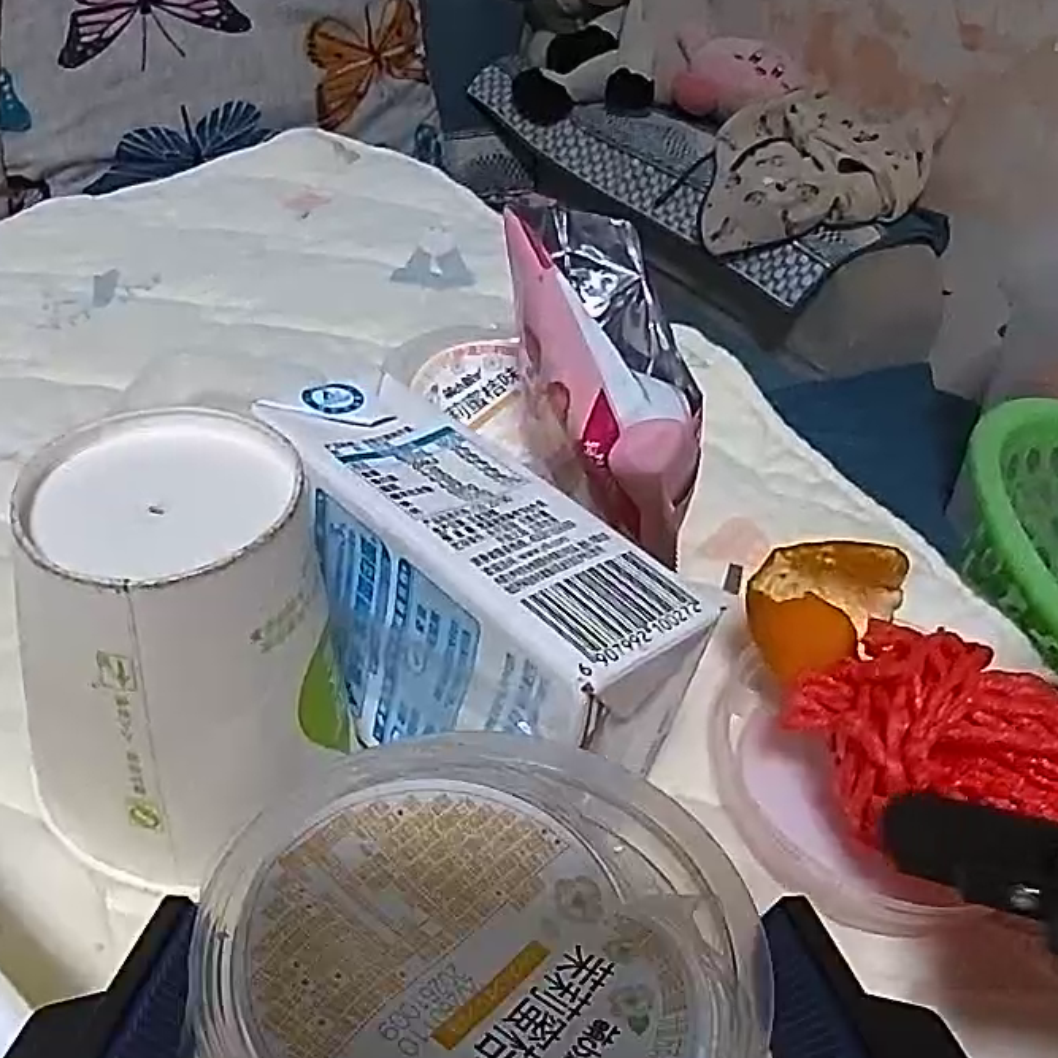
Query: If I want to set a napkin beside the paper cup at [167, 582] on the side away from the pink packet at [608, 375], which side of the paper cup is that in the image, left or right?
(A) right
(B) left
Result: (B) left
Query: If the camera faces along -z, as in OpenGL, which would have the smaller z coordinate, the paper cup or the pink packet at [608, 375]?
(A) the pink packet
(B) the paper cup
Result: (A) the pink packet
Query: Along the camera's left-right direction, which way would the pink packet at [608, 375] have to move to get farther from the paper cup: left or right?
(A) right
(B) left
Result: (A) right
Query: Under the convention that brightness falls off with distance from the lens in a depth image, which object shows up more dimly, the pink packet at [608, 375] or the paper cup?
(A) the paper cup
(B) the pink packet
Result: (B) the pink packet
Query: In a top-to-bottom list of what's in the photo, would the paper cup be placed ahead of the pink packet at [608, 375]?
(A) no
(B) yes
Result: (A) no
